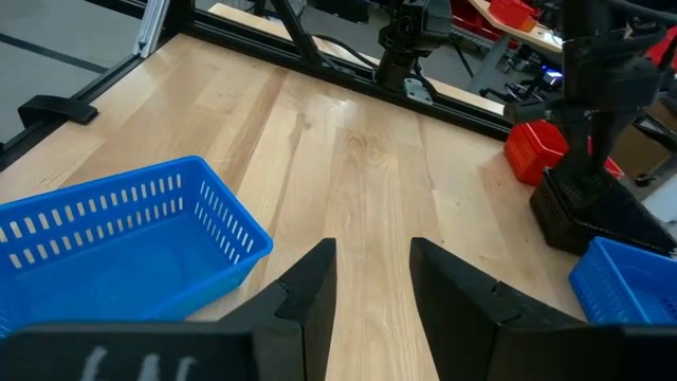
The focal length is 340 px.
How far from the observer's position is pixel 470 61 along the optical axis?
3.770m

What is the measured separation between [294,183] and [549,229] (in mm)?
342

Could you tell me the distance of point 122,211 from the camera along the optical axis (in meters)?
0.260

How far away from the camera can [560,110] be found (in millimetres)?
384

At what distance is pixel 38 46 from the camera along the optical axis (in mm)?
1787

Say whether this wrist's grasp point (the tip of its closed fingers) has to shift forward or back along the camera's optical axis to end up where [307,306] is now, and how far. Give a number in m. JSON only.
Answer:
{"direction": "back", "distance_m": 0.046}

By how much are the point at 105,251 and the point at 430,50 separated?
0.519 meters

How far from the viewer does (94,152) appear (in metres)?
0.325

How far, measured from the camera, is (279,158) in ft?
1.328

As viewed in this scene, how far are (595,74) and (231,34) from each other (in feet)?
1.684

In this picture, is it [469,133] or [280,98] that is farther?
[469,133]

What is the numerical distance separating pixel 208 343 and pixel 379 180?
0.406 meters

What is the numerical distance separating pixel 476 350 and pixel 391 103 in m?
0.571

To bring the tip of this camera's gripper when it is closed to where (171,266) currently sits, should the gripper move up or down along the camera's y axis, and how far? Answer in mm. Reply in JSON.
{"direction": "down", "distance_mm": 40}

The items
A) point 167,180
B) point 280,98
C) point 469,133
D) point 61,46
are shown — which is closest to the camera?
point 167,180

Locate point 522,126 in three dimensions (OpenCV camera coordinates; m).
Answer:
(0.298, -0.109, 0.563)

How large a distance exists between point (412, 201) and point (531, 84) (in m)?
3.453

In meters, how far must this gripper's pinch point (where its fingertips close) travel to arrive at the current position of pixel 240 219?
0.173

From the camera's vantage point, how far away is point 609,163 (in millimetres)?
546

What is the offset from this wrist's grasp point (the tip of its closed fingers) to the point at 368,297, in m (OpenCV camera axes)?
(0.014, 0.076, 0.198)

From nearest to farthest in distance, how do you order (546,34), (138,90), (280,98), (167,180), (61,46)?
(167,180)
(138,90)
(280,98)
(61,46)
(546,34)

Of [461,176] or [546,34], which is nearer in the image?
[461,176]

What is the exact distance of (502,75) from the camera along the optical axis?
3725 millimetres

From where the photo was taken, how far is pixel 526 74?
369.6 cm

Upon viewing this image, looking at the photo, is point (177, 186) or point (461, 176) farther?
point (461, 176)

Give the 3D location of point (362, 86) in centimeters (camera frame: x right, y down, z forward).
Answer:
(3.5, -18.2, 58.7)

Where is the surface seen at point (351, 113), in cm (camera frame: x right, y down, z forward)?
(1.6, -12.3, 53.6)
